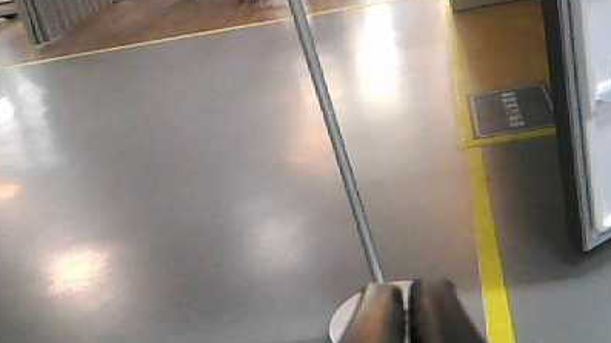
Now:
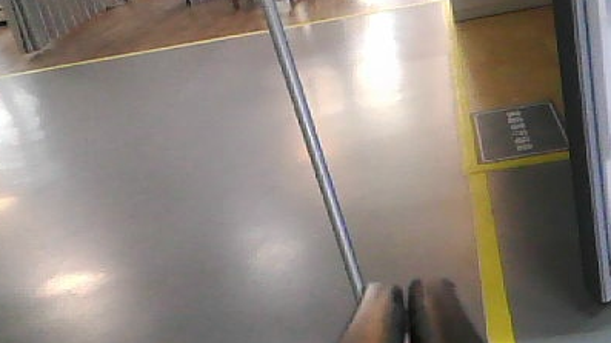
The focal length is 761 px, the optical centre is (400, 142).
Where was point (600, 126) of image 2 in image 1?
[581, 90]
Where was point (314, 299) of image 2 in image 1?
[322, 256]
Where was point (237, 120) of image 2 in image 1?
[245, 104]
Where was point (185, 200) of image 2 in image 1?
[198, 175]
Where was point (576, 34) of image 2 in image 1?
[558, 7]
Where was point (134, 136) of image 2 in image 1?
[146, 118]
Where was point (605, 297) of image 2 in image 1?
[586, 246]
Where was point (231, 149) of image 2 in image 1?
[240, 130]
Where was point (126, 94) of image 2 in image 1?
[137, 81]
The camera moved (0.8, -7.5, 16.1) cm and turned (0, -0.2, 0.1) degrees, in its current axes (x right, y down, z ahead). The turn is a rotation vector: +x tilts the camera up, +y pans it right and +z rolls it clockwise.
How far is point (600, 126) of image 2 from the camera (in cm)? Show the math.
Match in image 1: (581, 90)
Lens distortion: small
Without the rotation = (581, 90) rotated by (0, 0.2, -0.1) degrees = (584, 90)
Parallax in y = 90 − 126 = -36 px
Pixels from centre = 90 − 142 = -52 px
Depth = (focal length × move down − pixels from centre × move ahead) ÷ parallax = (761 × (-7.5) − (-52) × 16.1) ÷ (-36) = (-5707.5 − (-837.2)) ÷ (-36) = -4870.3 ÷ (-36) = 135.3 cm
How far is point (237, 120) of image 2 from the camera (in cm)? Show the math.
Match in image 1: (245, 104)
Lens distortion: small
Without the rotation = (245, 104) rotated by (0, 0.2, -0.1) degrees = (248, 104)
Parallax in y = 104 − 120 = -16 px
Pixels from centre = 104 − 142 = -38 px
Depth = (focal length × move down − pixels from centre × move ahead) ÷ parallax = (761 × (-7.5) − (-38) × 16.1) ÷ (-16) = (-5707.5 − (-611.8)) ÷ (-16) = -5095.7 ÷ (-16) = 318.5 cm
